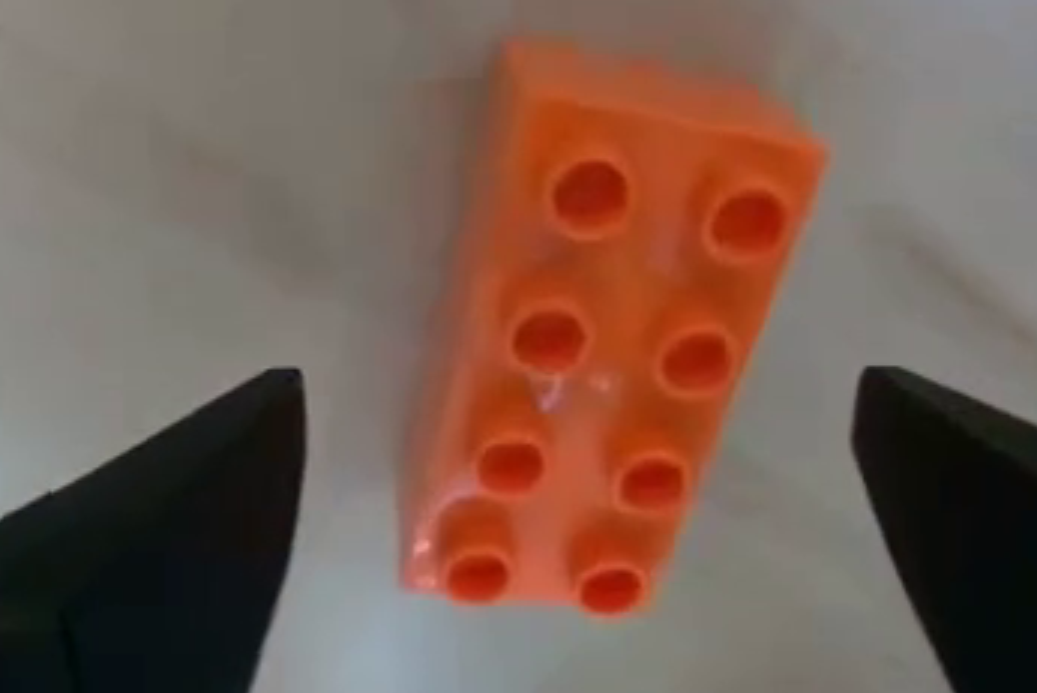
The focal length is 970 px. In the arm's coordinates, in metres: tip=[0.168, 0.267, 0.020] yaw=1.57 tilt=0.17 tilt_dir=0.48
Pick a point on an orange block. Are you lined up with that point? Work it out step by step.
Orange block: at (609, 331)
Going straight down, the gripper lands at: (581, 400)
Gap right in the picture ≈ 0.001 m
Gap up in the picture ≈ 0.013 m
Picture right, in the arm's axes = (cos(yaw), sin(yaw)) = (cos(1.57), sin(1.57)) = (0.001, 1.000)
Picture up, in the arm's axes = (-sin(yaw), cos(yaw)) = (-1.000, 0.001)
Move = gap right * picture right + gap up * picture up = 0.001 * (0.001, 1.000) + 0.013 * (-1.000, 0.001) = (-0.013, 0.001) m
New position = tip + move = (0.168, 0.267) + (-0.013, 0.001) = (0.155, 0.268) m
Distance to move = sqrt((-0.013)^2 + 0.001^2) = 0.013 m
Lined up (within 0.02 m)? 0.013 < 0.02, so yes
